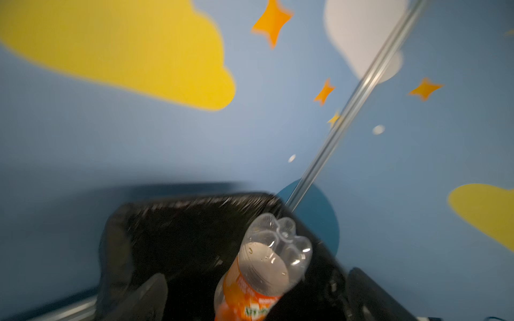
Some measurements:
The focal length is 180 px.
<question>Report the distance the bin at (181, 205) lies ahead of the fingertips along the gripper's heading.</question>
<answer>161 mm</answer>
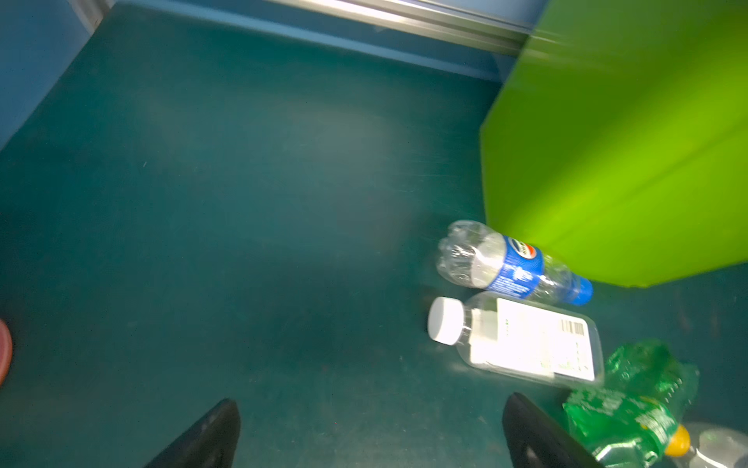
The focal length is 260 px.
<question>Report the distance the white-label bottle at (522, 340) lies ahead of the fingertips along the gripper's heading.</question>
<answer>112 mm</answer>
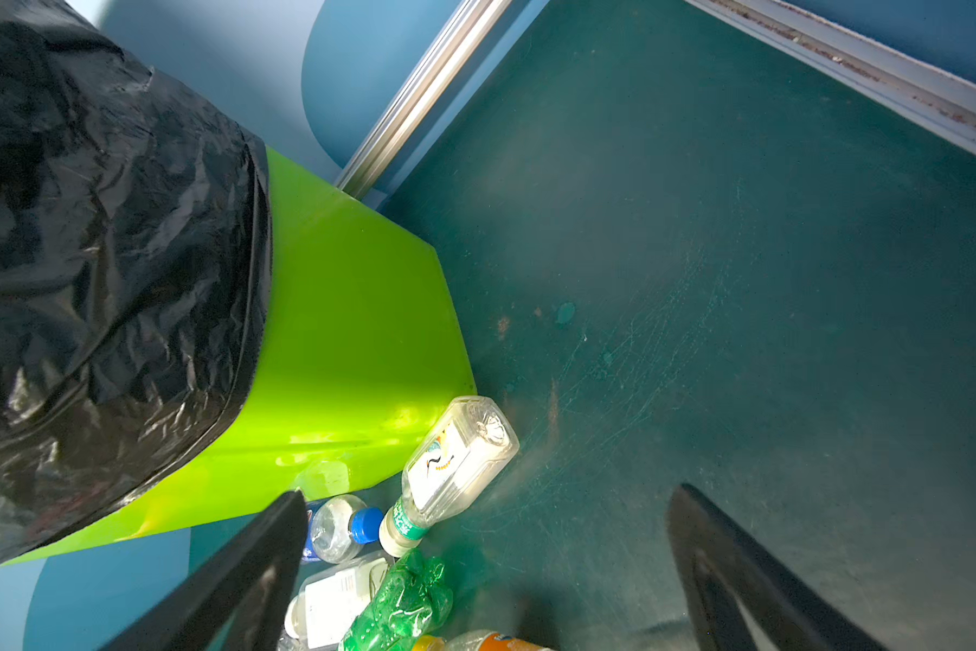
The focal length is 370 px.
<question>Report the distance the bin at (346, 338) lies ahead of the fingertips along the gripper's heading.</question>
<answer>167 mm</answer>
